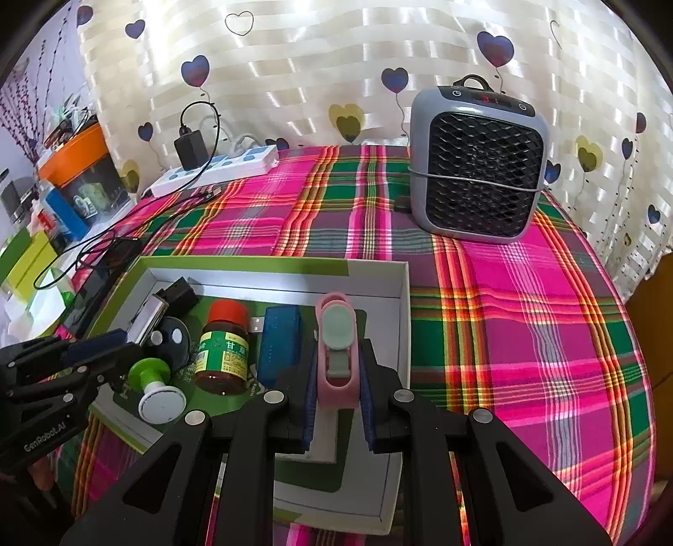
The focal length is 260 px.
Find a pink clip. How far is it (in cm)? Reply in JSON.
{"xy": [332, 395], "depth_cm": 9.9}
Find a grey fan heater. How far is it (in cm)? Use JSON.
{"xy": [480, 145], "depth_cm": 14.5}
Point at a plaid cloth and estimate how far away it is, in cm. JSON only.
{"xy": [522, 330], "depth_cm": 14.5}
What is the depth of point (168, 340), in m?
0.149
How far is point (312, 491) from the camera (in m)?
0.100
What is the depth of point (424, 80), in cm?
29.3
